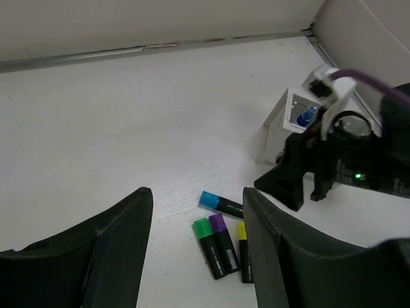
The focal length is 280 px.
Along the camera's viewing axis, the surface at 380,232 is 59.0 cm out.
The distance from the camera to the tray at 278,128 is 53.4 cm.
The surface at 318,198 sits 34.8 cm from the camera.
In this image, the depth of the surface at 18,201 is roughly 45.8 cm.
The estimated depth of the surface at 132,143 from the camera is 55.6 cm.
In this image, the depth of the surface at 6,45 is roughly 56.1 cm.
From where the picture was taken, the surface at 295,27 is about 88.2 cm away.
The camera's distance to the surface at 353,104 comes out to 77.4 cm.
